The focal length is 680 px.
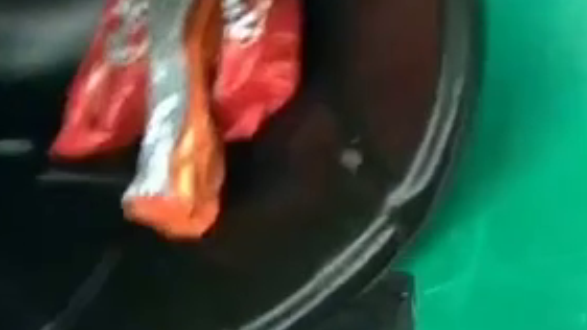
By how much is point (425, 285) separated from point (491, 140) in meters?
0.04

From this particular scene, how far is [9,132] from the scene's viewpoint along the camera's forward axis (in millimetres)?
204

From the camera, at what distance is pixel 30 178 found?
0.650ft

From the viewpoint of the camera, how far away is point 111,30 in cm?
18.6

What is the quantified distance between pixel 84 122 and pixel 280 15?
6.0 cm

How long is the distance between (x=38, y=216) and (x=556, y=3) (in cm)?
14.1

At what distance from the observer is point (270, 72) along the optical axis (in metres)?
0.16

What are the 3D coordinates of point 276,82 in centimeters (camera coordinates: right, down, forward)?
(-0.3, -1.9, 16.4)

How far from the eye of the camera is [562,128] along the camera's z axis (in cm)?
14.0

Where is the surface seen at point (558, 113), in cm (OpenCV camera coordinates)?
(5.8, -1.1, 14.2)

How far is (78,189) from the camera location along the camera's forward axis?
7.59 inches

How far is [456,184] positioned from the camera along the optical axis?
154mm

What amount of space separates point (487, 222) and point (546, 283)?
2.0cm

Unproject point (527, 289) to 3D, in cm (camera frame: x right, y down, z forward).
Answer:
(4.9, 2.6, 13.4)

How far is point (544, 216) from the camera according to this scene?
0.14m

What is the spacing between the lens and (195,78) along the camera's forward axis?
16.7 centimetres
